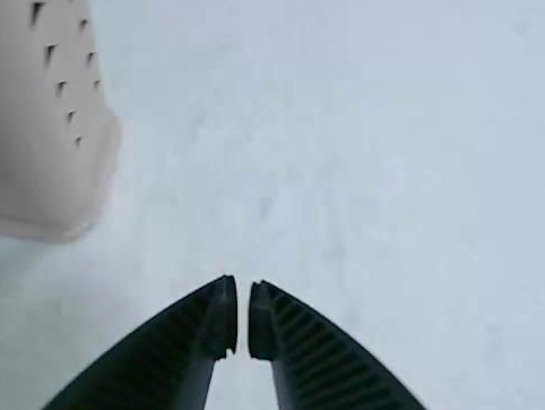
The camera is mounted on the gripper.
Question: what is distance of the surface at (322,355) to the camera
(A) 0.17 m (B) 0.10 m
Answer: (B) 0.10 m

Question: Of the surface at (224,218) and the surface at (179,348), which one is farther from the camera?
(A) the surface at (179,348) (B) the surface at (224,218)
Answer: (B) the surface at (224,218)

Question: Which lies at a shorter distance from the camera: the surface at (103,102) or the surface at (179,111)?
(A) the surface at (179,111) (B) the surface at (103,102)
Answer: (B) the surface at (103,102)

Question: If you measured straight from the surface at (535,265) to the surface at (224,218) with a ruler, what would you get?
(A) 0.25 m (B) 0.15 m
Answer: (B) 0.15 m

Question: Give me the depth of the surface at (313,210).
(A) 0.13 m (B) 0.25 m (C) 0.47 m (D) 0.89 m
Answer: (B) 0.25 m

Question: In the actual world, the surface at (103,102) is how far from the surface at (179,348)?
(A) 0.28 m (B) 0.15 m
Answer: (B) 0.15 m

